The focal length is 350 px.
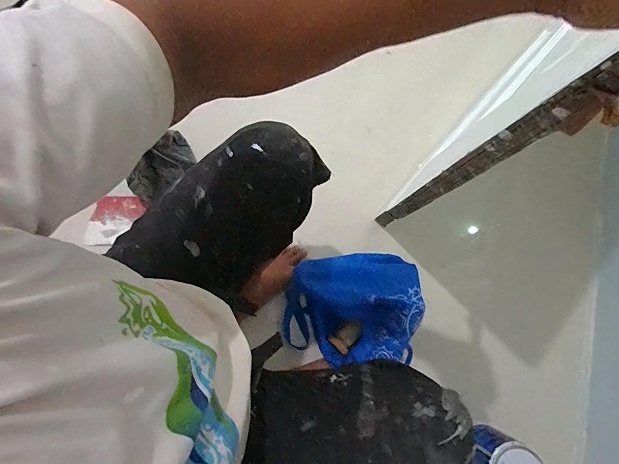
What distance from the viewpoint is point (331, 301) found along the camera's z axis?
803 millimetres

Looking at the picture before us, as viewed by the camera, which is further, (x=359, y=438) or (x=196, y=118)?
(x=196, y=118)

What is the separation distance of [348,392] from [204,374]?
0.667ft

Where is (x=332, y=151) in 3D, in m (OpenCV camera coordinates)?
(0.066, -0.234, 1.011)

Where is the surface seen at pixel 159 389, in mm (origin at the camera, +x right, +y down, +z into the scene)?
(-110, 116, 250)

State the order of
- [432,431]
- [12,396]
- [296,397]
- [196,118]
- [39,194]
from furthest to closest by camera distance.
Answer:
[196,118], [296,397], [432,431], [39,194], [12,396]

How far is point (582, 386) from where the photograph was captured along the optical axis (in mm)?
846

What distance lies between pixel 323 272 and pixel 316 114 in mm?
456

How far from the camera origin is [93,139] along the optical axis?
19.0 cm

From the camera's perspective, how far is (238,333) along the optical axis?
0.438 m

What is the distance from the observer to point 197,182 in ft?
1.472

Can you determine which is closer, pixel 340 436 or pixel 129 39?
pixel 129 39

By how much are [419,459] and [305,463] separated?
126 mm

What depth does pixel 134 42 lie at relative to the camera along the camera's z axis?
0.678ft

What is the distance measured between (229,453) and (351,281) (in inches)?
20.94

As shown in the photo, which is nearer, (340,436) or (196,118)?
(340,436)

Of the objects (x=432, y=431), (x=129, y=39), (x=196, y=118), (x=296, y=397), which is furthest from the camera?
(x=196, y=118)

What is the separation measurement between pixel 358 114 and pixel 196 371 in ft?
2.783

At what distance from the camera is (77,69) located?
18.2 centimetres

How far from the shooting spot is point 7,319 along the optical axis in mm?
161

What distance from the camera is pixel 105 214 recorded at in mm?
887

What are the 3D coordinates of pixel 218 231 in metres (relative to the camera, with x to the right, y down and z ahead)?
(-0.123, -0.001, 0.465)

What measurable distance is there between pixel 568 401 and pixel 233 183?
95.9cm
